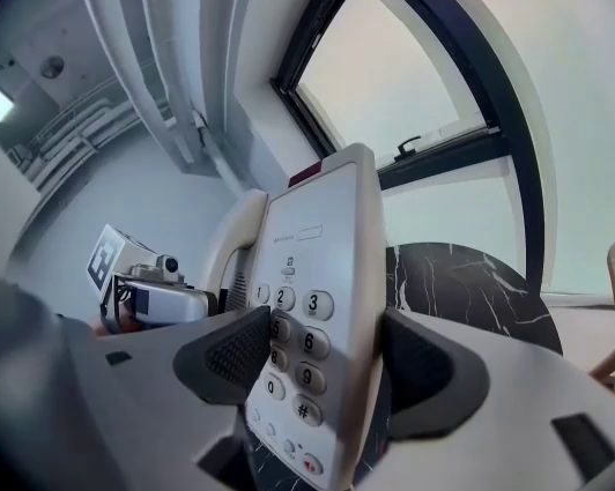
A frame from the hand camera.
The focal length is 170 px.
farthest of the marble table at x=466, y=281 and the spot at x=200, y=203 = the spot at x=200, y=203
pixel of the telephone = x=318, y=281
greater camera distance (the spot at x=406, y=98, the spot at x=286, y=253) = the spot at x=406, y=98
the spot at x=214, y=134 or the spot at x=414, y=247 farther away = the spot at x=214, y=134
